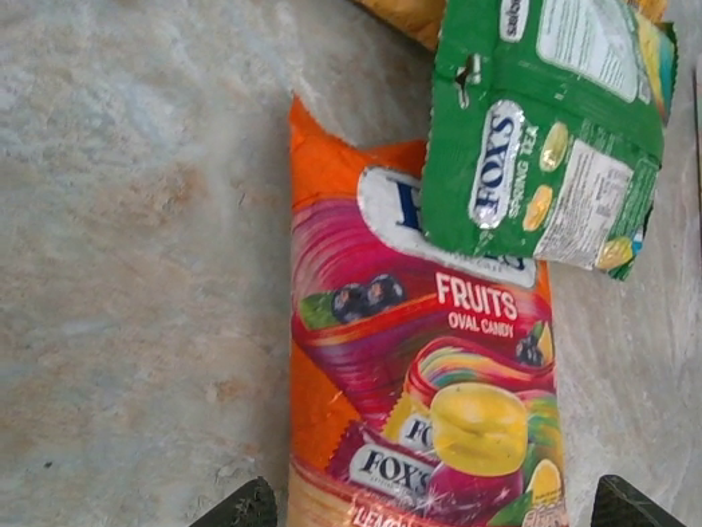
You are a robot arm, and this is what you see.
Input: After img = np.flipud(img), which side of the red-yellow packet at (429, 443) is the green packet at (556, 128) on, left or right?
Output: Right
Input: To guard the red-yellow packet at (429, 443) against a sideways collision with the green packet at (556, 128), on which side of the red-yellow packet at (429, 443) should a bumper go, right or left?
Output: Right
